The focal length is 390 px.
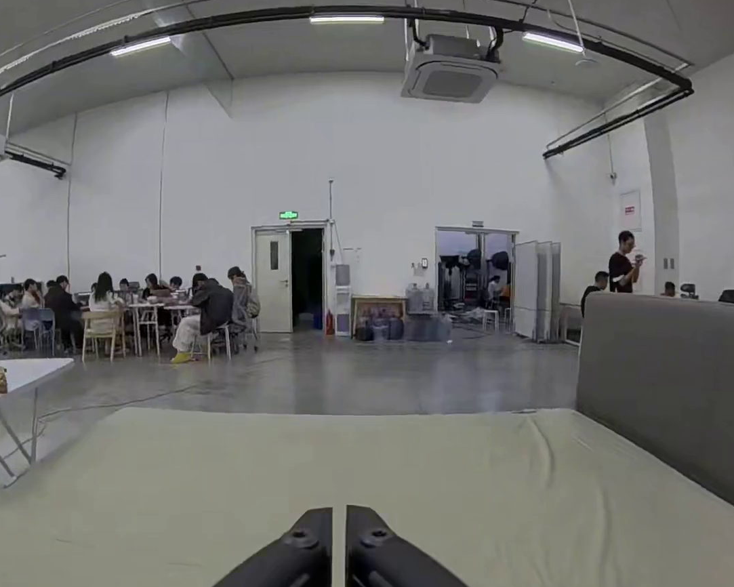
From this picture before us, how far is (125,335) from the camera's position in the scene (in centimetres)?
490.3

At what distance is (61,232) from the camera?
685.9 cm

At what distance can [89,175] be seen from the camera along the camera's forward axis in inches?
271.24

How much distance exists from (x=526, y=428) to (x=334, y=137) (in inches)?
275.07

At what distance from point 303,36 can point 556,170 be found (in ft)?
18.40

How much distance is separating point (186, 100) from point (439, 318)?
22.232ft

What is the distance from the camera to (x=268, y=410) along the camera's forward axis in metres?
3.09

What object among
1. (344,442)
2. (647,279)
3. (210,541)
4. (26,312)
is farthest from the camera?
(647,279)

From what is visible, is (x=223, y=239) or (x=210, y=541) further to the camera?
(x=223, y=239)

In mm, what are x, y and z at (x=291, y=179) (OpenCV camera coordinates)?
(-1411, -2214, 7186)

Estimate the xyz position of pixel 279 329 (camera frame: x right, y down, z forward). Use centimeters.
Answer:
(-170.6, 68.4, 738.3)

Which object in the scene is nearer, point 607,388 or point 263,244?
point 607,388

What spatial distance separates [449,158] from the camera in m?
7.36

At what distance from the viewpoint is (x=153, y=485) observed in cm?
81.7

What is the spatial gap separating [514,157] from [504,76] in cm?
176.6

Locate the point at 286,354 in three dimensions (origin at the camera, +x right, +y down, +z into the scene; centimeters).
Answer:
(-116.8, 88.3, 545.4)

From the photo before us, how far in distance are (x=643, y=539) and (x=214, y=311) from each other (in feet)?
16.01

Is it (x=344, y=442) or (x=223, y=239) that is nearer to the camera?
(x=344, y=442)

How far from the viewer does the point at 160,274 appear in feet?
23.12

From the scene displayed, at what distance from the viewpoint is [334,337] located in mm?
7091

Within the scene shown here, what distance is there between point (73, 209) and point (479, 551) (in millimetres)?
9510

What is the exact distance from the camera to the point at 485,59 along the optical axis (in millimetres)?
3555

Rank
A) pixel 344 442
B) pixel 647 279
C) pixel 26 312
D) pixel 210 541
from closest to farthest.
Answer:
pixel 210 541, pixel 344 442, pixel 26 312, pixel 647 279
